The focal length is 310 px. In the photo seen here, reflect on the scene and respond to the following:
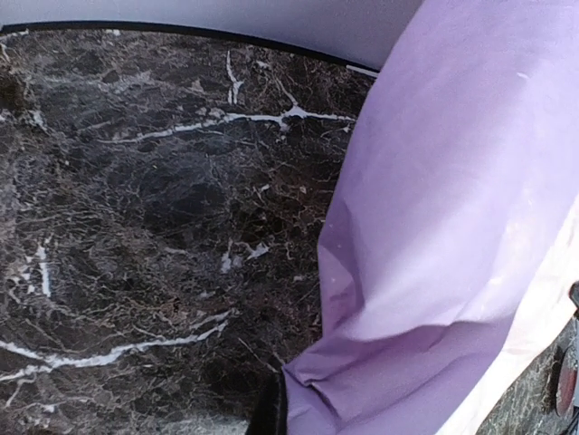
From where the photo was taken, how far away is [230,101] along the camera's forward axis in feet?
0.919

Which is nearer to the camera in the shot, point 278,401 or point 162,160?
point 278,401

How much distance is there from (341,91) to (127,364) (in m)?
0.347

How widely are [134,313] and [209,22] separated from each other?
12.19 inches

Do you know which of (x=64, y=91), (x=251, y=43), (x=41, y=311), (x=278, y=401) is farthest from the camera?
(x=251, y=43)

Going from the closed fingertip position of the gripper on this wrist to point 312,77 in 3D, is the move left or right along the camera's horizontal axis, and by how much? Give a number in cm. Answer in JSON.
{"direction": "right", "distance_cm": 3.3}

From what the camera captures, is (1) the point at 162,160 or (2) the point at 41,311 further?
(1) the point at 162,160

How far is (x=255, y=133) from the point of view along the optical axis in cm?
28.1

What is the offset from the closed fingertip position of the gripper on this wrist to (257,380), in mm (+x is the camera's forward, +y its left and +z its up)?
(134, 22, -75)

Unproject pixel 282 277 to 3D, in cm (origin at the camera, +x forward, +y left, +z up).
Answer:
(25.6, -0.1, -4.9)

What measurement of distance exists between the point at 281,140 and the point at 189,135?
87mm

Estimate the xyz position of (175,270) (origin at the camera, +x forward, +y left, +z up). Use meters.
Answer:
(0.226, 0.081, -0.040)

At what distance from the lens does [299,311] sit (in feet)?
0.834

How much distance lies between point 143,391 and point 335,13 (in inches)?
16.44

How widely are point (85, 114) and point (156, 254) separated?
5.58 inches

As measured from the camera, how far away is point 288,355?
0.789 ft

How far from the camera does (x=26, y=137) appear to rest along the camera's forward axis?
0.657ft

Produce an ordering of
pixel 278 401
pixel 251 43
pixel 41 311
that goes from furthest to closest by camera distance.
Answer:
pixel 251 43 → pixel 41 311 → pixel 278 401

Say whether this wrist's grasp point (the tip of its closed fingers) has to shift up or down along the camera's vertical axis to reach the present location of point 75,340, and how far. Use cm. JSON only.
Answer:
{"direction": "down", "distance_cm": 3.6}

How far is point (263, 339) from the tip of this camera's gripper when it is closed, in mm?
152

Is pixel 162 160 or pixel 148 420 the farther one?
pixel 162 160

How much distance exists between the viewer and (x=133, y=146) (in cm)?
23.7

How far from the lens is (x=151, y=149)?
24.2 centimetres

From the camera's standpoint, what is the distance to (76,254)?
0.200 meters

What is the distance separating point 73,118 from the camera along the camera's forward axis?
221mm

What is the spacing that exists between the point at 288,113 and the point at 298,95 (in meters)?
0.029

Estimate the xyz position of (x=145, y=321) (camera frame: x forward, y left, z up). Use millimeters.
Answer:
(208, 102, -76)
